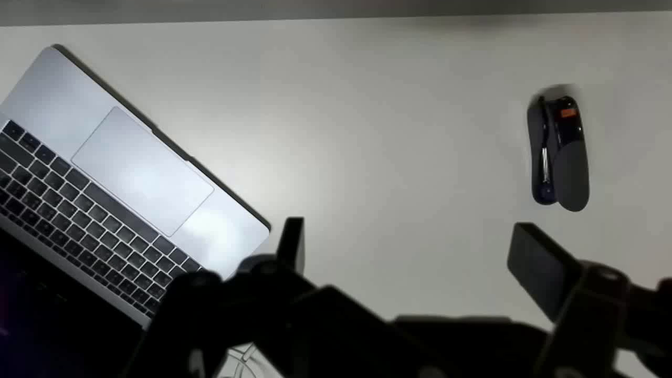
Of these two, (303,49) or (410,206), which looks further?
(410,206)

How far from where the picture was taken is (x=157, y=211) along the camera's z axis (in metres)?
0.45

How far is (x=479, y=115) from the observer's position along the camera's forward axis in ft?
1.46

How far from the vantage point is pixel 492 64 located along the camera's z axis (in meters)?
0.43

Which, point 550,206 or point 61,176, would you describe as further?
point 550,206

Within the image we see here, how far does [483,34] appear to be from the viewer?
0.42 m

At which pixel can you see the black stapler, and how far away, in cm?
[568,149], 41.1 cm

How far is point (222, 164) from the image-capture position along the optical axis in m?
0.44

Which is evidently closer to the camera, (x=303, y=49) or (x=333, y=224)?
(x=303, y=49)

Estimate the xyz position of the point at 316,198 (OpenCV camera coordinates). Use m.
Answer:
(-0.026, 0.009, 0.462)

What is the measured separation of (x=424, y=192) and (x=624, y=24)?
28.5 cm

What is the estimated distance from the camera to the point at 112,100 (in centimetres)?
41.1

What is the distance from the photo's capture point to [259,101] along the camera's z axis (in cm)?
42.5

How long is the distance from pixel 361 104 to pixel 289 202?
143 millimetres

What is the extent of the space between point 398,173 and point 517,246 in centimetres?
30.7

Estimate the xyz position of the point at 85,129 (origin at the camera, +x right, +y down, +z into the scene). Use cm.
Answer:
(-27.3, -6.6, 41.7)

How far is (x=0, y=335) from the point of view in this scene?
38.4 cm

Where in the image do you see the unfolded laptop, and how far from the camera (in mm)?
[126, 181], 435 mm

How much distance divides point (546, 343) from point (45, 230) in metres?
0.53
